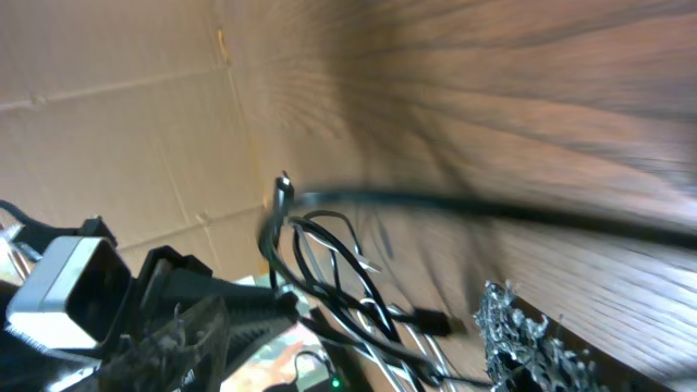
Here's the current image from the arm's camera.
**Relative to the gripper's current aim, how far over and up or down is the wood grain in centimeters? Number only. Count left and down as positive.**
[-6.3, -4.9]

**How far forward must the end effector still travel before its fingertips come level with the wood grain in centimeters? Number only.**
6.1

